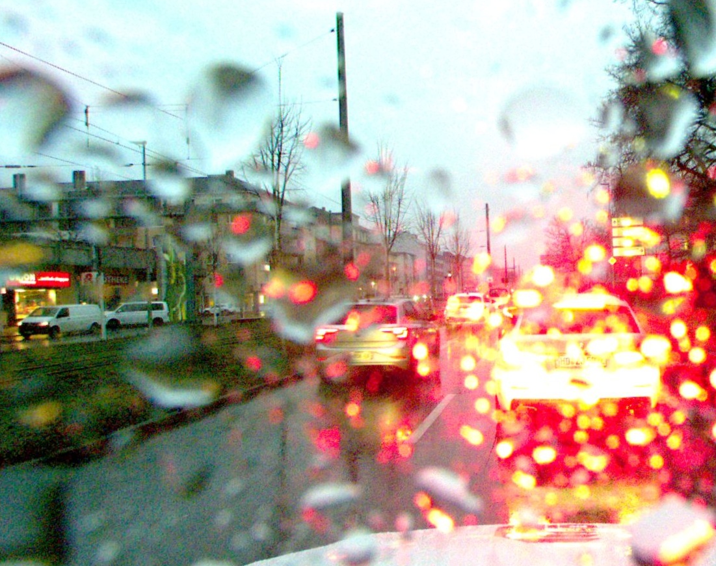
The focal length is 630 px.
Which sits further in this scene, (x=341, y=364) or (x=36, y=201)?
(x=36, y=201)

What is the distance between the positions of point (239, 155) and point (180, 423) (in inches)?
321

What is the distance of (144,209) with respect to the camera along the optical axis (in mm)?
35879

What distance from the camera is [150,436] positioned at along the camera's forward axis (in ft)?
25.5

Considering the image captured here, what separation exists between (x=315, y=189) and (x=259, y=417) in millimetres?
7666

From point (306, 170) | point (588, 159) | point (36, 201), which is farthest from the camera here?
point (36, 201)

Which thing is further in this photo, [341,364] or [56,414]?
[341,364]

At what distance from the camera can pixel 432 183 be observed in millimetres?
34628

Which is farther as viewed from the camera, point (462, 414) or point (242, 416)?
point (242, 416)

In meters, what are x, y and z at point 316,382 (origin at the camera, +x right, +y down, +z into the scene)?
(-0.53, 1.54, 10.42)

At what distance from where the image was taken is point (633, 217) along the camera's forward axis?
32.9 metres

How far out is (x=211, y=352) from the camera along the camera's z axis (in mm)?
18315

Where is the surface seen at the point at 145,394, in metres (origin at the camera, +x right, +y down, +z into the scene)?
(-2.69, 1.49, 9.69)

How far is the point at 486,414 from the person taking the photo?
6270 mm

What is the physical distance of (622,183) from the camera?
28.1 metres

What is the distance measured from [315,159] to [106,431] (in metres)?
9.03

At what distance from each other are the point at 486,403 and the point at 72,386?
8417 mm

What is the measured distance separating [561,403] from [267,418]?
393 cm

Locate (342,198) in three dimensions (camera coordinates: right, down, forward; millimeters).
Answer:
(-278, -2562, 20206)

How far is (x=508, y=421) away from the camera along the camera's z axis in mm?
6187

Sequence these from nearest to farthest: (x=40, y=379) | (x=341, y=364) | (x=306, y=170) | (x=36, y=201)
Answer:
(x=341, y=364) → (x=40, y=379) → (x=306, y=170) → (x=36, y=201)

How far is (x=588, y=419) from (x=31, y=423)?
627 cm

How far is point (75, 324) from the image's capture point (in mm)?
47396
